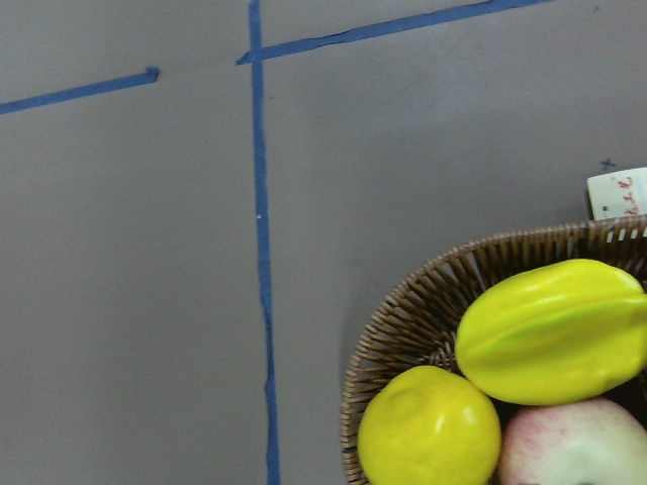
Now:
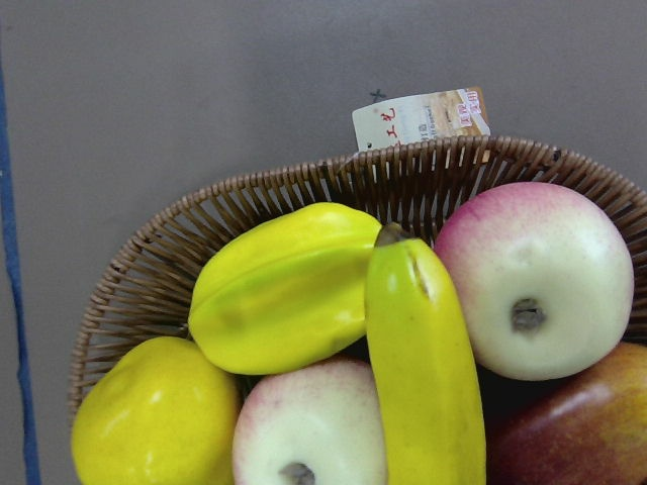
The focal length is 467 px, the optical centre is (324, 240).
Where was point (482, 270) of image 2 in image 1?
out of view
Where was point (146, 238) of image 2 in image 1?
[417, 280]
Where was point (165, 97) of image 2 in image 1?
[406, 159]
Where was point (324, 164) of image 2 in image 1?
[586, 226]
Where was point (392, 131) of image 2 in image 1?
[629, 197]
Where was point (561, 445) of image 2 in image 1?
out of view
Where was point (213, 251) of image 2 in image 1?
[462, 294]
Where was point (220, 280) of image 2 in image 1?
[496, 321]
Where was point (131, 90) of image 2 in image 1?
[376, 153]
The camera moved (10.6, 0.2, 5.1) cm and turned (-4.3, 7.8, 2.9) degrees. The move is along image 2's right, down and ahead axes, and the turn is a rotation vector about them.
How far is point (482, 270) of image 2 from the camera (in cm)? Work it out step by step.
Same point in image 1: out of view, so can't triangulate
Depth by eye ≈ 17.6 cm
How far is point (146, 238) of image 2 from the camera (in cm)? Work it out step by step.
Same point in image 1: (417, 280)
Lens distortion: small
Without the rotation = (417, 280) rotated by (4.3, -7.8, -2.9) degrees = (353, 241)
Shift in x = 353 − 146 = 207 px
Pixels from centre = 353 − 324 = 29 px
Depth = (focal length × move right − pixels from centre × move ahead) ÷ shift = (467 × 10.6 − 29 × 5.1) ÷ 207 = (4950.2 − 147.9) ÷ 207 = 4802.3 ÷ 207 = 23.2 cm
